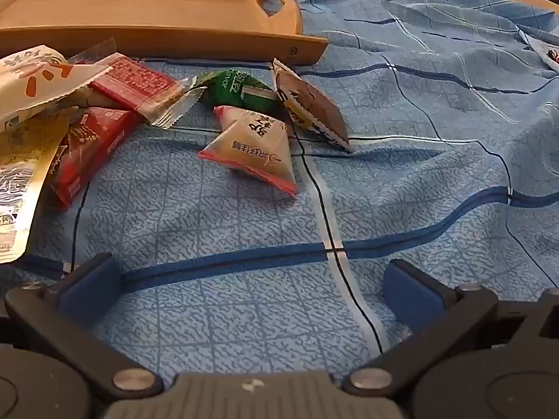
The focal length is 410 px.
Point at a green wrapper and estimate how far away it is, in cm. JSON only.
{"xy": [230, 87], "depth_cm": 23.5}
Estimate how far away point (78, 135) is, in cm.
18.0
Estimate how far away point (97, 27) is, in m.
0.289
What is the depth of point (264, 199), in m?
0.177
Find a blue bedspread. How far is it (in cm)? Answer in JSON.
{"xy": [490, 170], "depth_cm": 18.2}
